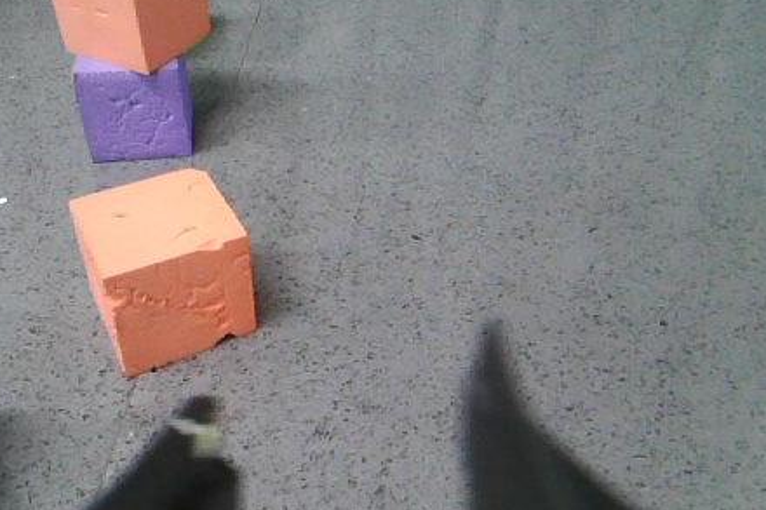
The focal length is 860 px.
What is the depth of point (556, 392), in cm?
36.9
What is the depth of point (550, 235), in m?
0.452
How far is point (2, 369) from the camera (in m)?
0.387
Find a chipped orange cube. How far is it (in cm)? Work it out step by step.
Position in the image: (162, 239)
Edges: (147, 180), (195, 352)
Size in pixels = √((195 − 147)² + (352 − 180)²) = 179 px
Real size ≈ 8.1 cm
Distance = focal length × real size ÷ size in pixels = 860 × 8.1 ÷ 179 = 38.9 cm
